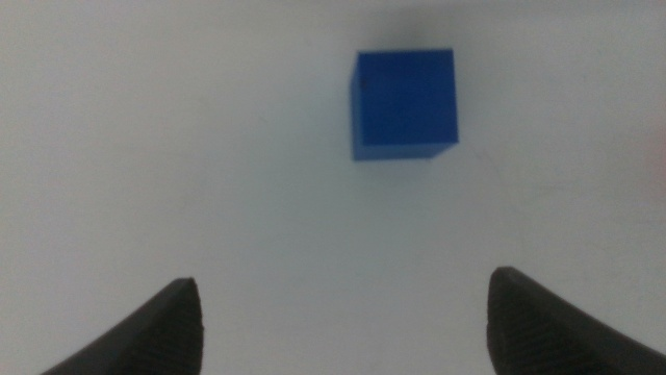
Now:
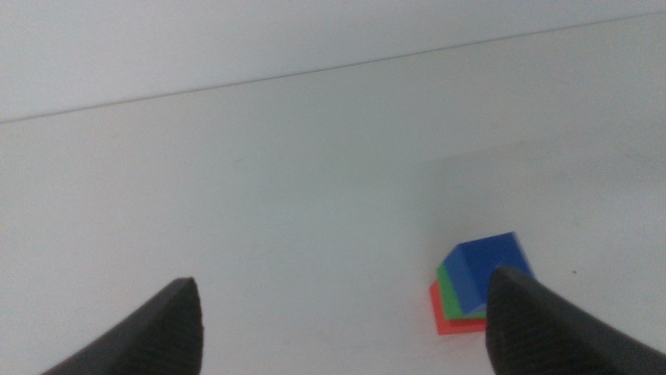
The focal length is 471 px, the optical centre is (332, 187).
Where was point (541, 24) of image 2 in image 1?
out of view
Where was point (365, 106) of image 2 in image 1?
out of view
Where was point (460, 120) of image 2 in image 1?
out of view
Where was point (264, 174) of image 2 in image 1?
out of view
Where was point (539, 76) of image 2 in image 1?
out of view
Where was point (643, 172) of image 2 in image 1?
out of view
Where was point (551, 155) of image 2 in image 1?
out of view
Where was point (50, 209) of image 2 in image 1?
out of view
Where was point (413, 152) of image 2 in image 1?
out of view
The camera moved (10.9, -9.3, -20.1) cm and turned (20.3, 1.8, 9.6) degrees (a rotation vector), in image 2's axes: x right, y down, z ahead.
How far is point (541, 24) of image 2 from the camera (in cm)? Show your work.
Same point in image 1: out of view, so can't triangulate
Depth by eye ~ 67.5 cm
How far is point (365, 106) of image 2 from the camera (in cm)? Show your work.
Same point in image 1: out of view, so can't triangulate
Depth by eye ~ 63.9 cm
